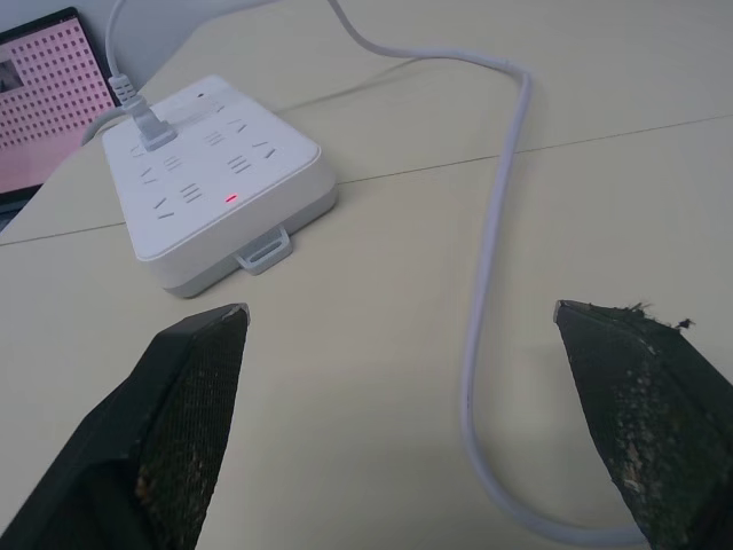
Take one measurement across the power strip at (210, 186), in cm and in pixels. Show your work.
Real span ≈ 9.2 cm
Endpoints: (129, 230), (304, 136)
Span in pixels = √((304 − 129)² + (230 − 136)²) = 199 px
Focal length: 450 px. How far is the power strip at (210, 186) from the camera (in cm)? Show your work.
Depth = focal length × real span / span in pixels = 450 × 9.2 / 199 = 20.8 cm
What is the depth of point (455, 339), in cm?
14.7
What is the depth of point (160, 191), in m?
0.222
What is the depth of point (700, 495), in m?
0.060
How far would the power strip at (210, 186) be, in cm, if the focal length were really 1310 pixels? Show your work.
Depth = focal length × real span / span in pixels = 1310 × 9.2 / 199 = 60.6 cm
